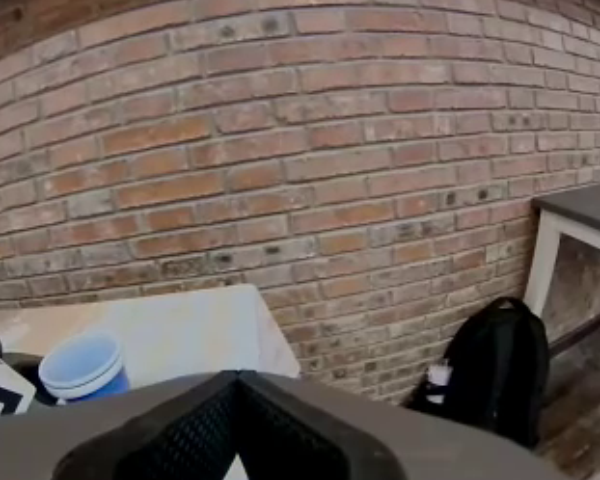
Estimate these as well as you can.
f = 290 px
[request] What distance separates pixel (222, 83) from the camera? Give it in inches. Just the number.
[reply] 20.2
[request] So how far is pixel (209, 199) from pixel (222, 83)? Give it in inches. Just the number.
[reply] 9.4
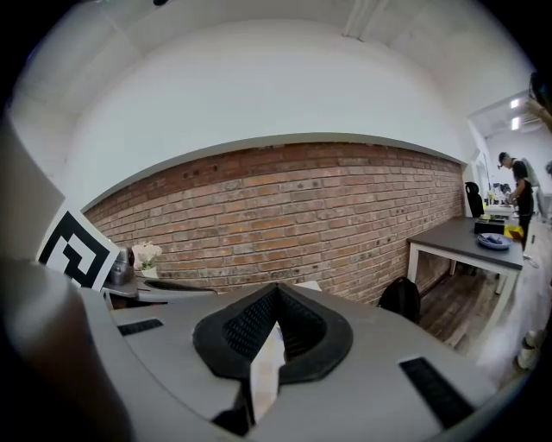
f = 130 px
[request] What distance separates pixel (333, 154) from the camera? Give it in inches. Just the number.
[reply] 27.1
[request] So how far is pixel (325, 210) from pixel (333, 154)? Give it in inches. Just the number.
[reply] 13.3
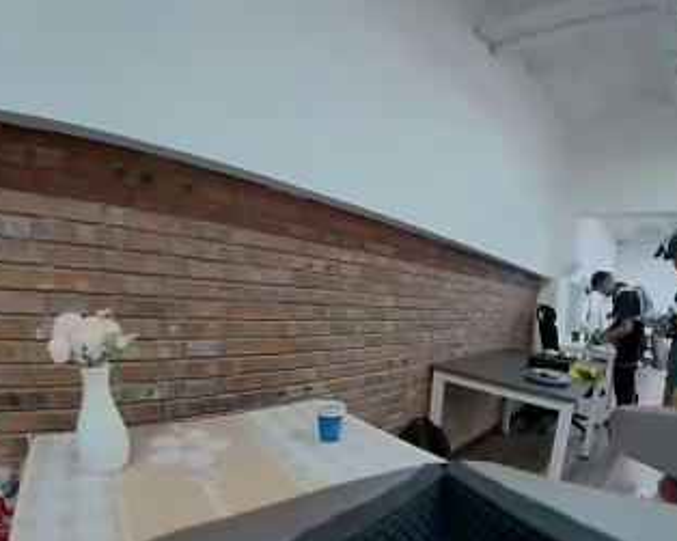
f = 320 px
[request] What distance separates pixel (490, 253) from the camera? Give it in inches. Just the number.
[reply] 71.9
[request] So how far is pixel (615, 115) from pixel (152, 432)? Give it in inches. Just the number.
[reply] 155.7
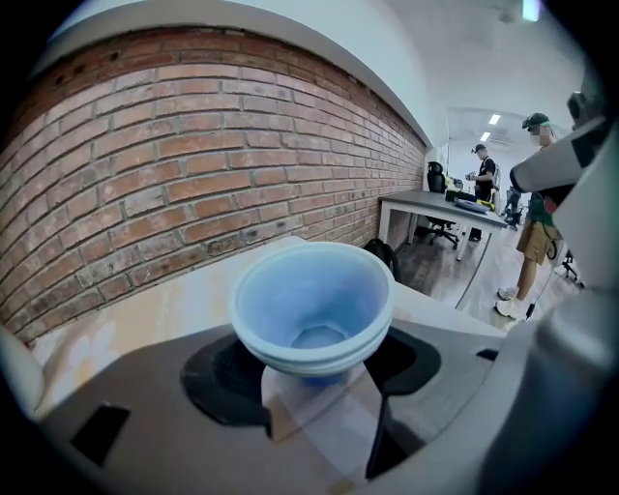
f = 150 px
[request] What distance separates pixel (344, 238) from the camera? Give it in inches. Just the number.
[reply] 32.2
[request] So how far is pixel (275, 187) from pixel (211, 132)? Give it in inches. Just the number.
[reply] 10.0
